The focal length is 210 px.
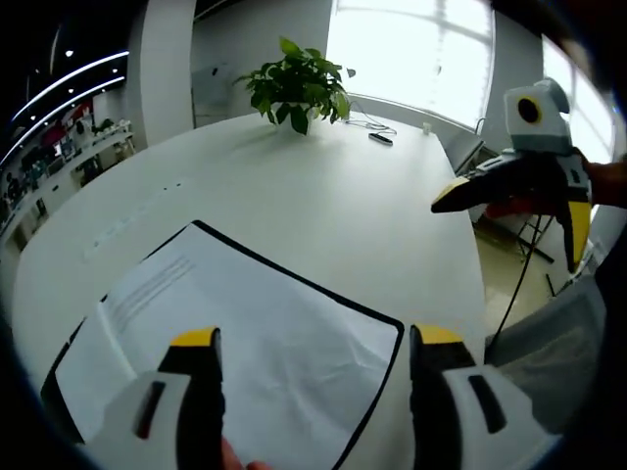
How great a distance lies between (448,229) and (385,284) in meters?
0.198

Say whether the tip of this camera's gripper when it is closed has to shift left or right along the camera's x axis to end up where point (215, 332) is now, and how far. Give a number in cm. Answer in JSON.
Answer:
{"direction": "left", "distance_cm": 5.6}

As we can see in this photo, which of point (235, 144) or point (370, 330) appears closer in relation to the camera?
point (370, 330)

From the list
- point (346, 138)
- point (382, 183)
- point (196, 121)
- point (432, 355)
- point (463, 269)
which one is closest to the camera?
point (432, 355)

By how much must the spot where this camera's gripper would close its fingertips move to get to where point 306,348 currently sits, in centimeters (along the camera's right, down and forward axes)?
(-1.2, 3.6, 3.9)

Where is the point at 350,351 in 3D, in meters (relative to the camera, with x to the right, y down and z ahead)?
(0.029, 0.097, 0.152)

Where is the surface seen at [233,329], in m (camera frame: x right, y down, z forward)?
(-0.074, 0.085, 0.161)

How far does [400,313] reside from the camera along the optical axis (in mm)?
195

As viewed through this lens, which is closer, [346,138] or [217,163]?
[217,163]

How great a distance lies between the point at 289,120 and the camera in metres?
0.596

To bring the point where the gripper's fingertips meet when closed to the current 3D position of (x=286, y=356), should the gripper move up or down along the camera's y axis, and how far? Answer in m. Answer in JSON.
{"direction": "down", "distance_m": 0.041}

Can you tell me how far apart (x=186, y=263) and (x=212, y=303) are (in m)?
0.071

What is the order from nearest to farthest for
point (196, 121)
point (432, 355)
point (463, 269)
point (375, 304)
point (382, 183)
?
1. point (432, 355)
2. point (375, 304)
3. point (463, 269)
4. point (382, 183)
5. point (196, 121)

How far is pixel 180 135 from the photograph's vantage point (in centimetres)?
74.7

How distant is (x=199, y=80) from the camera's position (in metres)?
2.151

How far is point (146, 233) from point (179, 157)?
383 mm

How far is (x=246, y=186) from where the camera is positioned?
37.0cm

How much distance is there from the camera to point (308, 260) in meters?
0.244

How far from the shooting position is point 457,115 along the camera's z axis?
58.09 inches

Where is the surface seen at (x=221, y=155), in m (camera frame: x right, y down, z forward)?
(-0.264, -0.225, 0.507)

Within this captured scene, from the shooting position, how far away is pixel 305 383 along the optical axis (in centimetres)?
13.1

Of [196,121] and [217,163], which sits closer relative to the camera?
[217,163]

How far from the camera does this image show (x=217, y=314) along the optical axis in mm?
170

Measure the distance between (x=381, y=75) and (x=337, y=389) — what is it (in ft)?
7.808

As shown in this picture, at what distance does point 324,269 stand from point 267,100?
1.960 ft

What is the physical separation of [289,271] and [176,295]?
132 millimetres

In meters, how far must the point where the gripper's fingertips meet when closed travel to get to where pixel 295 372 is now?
0.059
